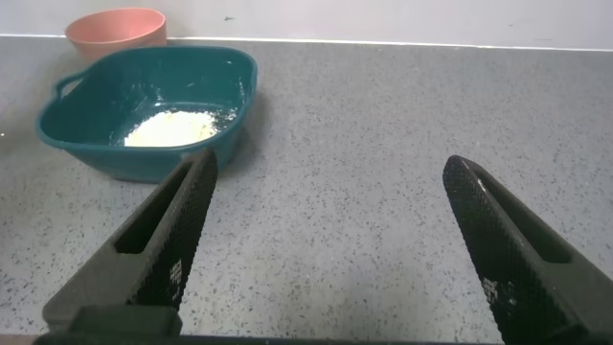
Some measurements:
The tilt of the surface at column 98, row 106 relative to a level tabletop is 78 degrees.
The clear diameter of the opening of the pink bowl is 5.3 inches.
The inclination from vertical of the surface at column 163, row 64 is 17 degrees.
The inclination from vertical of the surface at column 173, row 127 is 86 degrees.
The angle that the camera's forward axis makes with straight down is 44 degrees.
